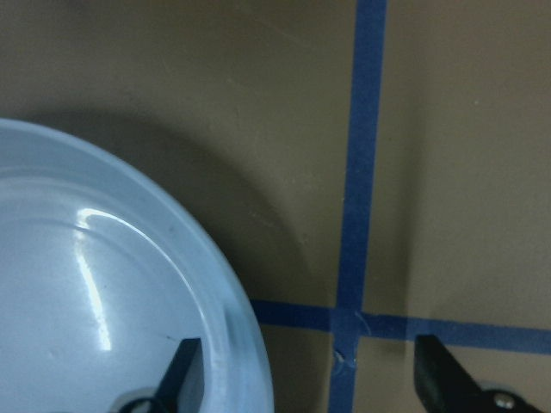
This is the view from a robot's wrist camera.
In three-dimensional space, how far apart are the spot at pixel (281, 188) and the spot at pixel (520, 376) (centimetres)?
~11.3 cm
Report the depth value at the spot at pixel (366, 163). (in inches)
~5.6 in
